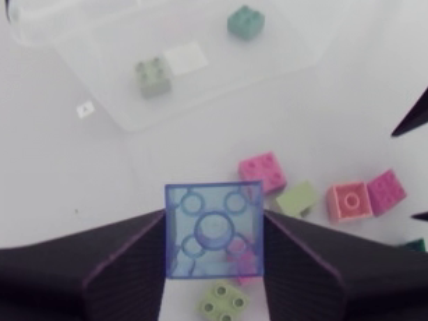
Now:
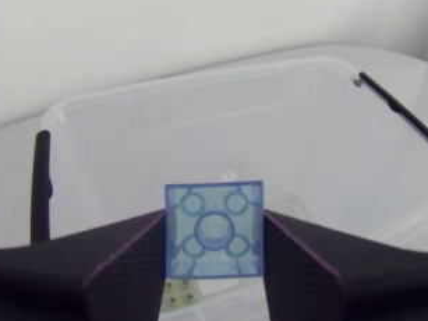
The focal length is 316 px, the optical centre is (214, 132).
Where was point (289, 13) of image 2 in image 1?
out of view
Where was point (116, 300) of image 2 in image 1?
on the gripper
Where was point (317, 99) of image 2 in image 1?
out of view
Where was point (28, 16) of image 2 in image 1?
out of view
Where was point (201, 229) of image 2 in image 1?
moved
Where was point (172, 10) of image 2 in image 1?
out of view
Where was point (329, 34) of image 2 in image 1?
out of view
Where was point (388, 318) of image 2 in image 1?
on the gripper
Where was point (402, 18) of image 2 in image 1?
out of view
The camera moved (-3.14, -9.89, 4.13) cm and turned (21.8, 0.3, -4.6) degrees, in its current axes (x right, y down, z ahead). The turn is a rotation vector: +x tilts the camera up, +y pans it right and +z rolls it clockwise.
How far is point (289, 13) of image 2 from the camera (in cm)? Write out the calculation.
In image 1: out of view, so can't triangulate
Depth ≈ 66.1 cm
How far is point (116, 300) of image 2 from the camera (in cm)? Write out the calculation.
In image 1: it moves with the camera, so can't triangulate
Depth ≈ 5.4 cm
